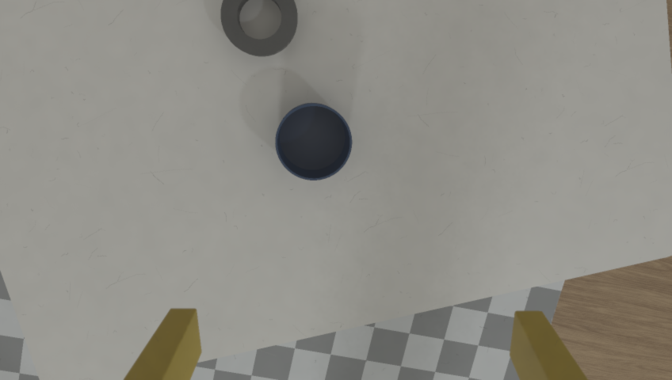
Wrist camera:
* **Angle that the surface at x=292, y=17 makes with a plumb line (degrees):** 90 degrees
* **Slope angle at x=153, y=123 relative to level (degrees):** 0 degrees
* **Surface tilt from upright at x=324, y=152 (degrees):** 90 degrees
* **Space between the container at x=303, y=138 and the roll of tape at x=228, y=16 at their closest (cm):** 4.2 cm
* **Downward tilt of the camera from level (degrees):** 78 degrees
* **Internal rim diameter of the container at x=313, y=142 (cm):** 5.3 cm
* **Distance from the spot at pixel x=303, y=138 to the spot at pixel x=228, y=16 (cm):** 10.6 cm
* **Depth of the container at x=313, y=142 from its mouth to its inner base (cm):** 3.4 cm
